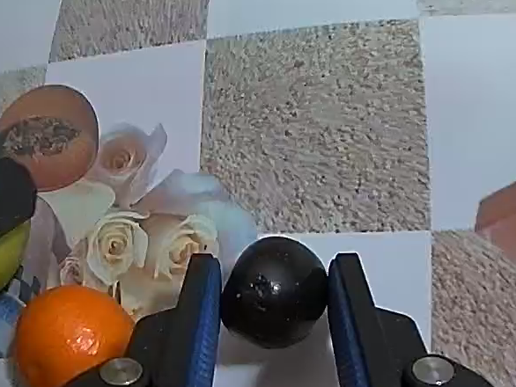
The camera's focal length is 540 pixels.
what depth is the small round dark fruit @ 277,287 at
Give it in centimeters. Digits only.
11.4
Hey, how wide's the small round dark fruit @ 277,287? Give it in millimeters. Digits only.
22
